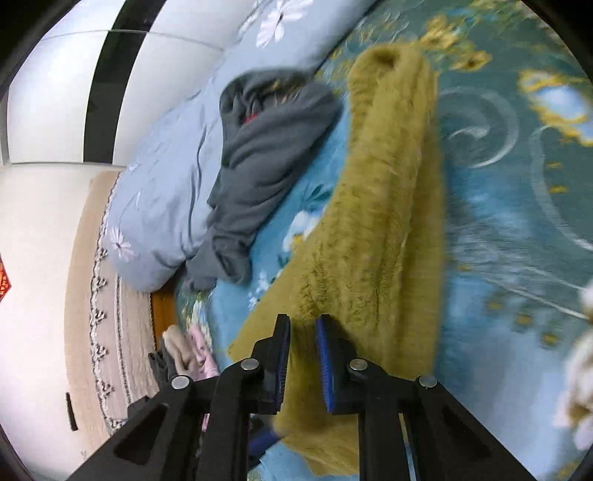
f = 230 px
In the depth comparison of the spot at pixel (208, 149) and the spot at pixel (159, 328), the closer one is the spot at pixel (208, 149).
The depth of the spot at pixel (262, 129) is 9.1 in.
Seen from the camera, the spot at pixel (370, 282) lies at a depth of 4.9 in.
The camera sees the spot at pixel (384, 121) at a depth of 4.9 in.
